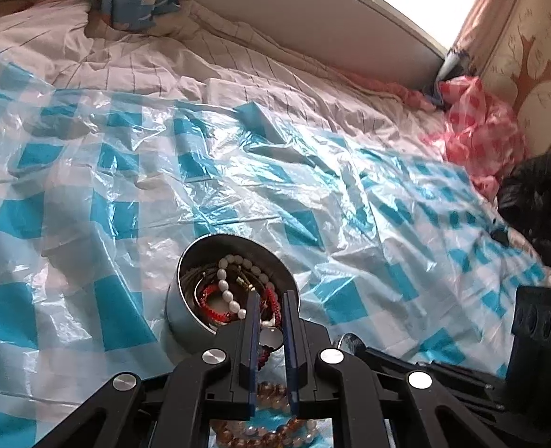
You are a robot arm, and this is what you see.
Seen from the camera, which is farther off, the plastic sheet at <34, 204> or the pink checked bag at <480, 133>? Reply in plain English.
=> Given the plastic sheet at <34, 204> and the pink checked bag at <480, 133>, the farther one from the lens is the pink checked bag.
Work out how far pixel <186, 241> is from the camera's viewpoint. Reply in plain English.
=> The z-distance from the camera to pixel <186, 241> is 26.7 centimetres.
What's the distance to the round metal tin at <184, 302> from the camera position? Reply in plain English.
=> In camera coordinates, the round metal tin at <184, 302> has a depth of 17.6 centimetres.
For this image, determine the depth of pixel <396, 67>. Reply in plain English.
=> The camera is separated from pixel <396, 67> by 114.7 centimetres.
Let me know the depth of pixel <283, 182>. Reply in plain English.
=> Pixel <283, 182> lies at roughly 41.8 centimetres from the camera.
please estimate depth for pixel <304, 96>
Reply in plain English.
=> The distance between the lens and pixel <304, 96> is 71.5 centimetres.
